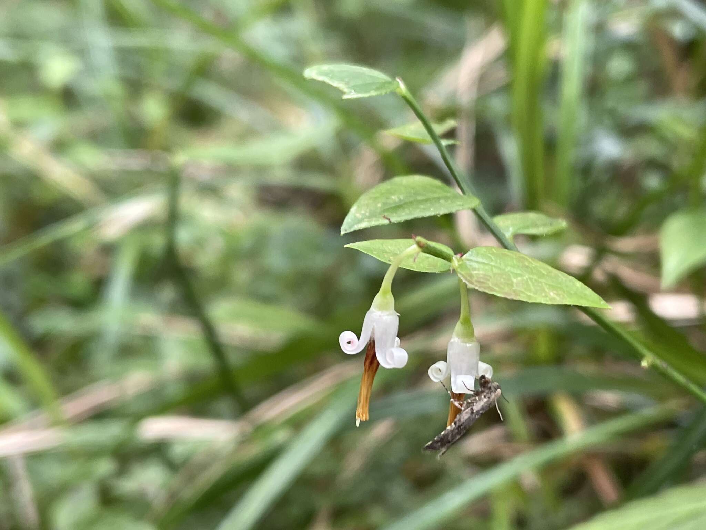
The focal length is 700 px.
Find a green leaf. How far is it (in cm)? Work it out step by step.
Position in the image: (522, 279)
Edge pixels: (457, 262), (608, 306)
Size in pixels = sqrt((608 - 457)^2 + (306 - 262)^2) = 157 px
True size: about 1.5 cm
Distance = focal length * true size / size in pixels = 700 * 1.5 / 157 = 6.7 cm
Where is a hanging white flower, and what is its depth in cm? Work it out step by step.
Position in the image: (377, 337)
Edge pixels: (356, 424), (413, 244)
Size in pixels = sqrt((413 - 356)^2 + (424 - 244)^2) = 189 px
True size: about 1.9 cm
Distance = focal length * true size / size in pixels = 700 * 1.9 / 189 = 7.0 cm
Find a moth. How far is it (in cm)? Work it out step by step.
Position in the image: (466, 415)
Edge pixels: (435, 450), (495, 382)
Size in pixels = sqrt((495 - 435)^2 + (450 - 382)^2) = 91 px
True size: about 1.0 cm
Distance = focal length * true size / size in pixels = 700 * 1.0 / 91 = 7.7 cm
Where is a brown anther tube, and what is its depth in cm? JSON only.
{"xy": [366, 382], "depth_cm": 7.1}
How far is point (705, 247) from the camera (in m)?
0.12
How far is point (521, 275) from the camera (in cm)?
6.7
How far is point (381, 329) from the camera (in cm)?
7.0
